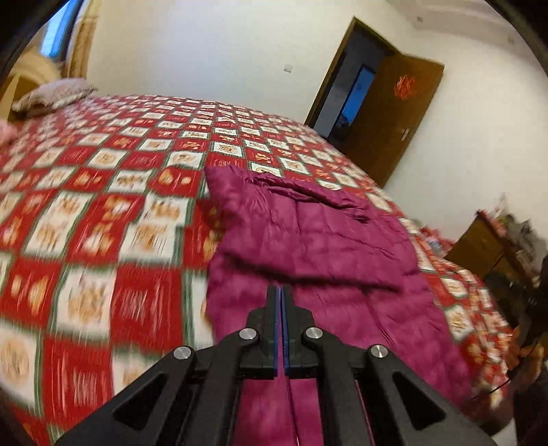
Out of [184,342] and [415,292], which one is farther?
[415,292]

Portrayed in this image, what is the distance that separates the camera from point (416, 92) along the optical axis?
62.20 inches

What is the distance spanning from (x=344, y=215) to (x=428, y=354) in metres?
0.29

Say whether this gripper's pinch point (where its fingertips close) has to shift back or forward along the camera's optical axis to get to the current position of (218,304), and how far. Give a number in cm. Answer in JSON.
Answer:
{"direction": "forward", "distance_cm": 6.9}

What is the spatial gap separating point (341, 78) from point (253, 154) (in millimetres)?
4219

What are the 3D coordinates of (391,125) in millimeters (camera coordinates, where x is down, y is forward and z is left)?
(-1336, 2000, -1381)

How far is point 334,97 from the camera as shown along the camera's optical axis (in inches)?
139.81

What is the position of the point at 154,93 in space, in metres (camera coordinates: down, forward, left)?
(-1.404, 1.453, 1.194)

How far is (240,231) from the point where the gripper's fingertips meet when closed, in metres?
0.12

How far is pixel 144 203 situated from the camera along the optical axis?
28.9 centimetres

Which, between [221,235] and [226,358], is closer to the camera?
[226,358]

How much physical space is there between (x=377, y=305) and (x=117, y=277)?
0.35 m

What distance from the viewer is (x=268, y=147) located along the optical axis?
66.3 cm

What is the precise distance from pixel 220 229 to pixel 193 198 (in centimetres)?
8.6

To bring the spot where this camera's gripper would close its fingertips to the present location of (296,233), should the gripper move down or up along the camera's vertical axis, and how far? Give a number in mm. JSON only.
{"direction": "up", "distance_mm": 39}

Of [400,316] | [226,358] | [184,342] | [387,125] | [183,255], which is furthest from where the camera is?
[387,125]

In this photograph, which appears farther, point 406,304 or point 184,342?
point 406,304

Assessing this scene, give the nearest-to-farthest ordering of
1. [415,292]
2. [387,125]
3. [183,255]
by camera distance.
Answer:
1. [183,255]
2. [415,292]
3. [387,125]

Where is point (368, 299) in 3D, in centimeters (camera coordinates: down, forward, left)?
(9.3, 28.2, -13.5)

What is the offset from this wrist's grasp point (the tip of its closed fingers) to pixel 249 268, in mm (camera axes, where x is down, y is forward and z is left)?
(0, 100, 30)

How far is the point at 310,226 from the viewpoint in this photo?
0.31 meters

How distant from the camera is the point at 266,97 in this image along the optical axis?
1920 mm

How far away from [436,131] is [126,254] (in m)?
2.58

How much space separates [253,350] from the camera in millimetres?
65

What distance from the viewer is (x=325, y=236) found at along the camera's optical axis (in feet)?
0.98

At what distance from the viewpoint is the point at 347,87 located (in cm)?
341.1

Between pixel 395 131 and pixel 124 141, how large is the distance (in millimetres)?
2579
